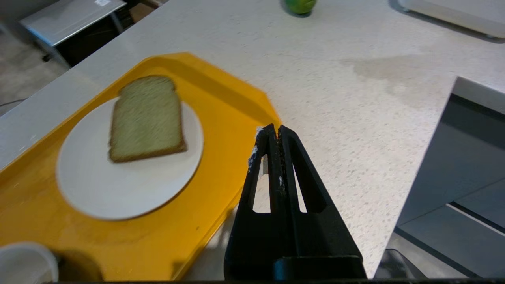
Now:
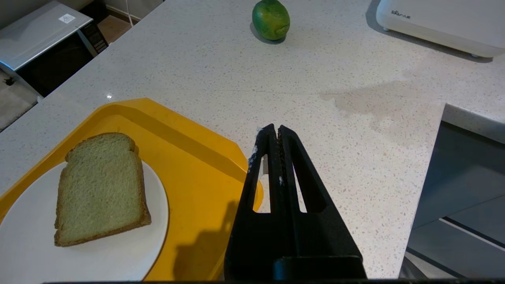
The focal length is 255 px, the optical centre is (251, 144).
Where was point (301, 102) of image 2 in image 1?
[323, 66]
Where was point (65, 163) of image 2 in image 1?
[117, 98]
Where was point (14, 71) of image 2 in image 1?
[52, 46]
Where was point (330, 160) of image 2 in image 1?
[346, 115]
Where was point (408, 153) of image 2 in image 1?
[418, 114]
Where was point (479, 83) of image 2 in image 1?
[492, 60]
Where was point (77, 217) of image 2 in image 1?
[127, 139]
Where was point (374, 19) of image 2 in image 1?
[396, 1]
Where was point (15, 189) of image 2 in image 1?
[76, 115]
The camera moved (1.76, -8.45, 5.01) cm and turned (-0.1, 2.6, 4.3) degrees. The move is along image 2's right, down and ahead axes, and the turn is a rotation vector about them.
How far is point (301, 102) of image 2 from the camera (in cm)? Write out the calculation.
In image 1: (323, 66)
Lens distortion: small
Corrected for the turn = (323, 66) rotated by (0.1, -2.6, -4.3) degrees = (305, 62)
Parallax in y = 62 - 102 = -40 px
Pixels from centre = 62 - 144 = -82 px
Depth = (focal length * move down - pixels from centre * move ahead) / parallax = (255 * (-8.45) - (-82) * 5.01) / (-40) = (-2154.75 - (-410.82)) / (-40) = -1743.93 / (-40) = 43.6 cm
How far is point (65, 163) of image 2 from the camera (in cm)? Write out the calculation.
In image 1: (117, 98)
Lens distortion: small
Corrected for the turn = (117, 98) rotated by (0.1, -2.6, -4.3) degrees = (99, 107)
Parallax in y = 107 - 163 = -56 px
Pixels from centre = 107 - 144 = -37 px
Depth = (focal length * move down - pixels from centre * move ahead) / parallax = (255 * (-8.45) - (-37) * 5.01) / (-56) = (-2154.75 - (-185.37)) / (-56) = -1969.38 / (-56) = 35.2 cm
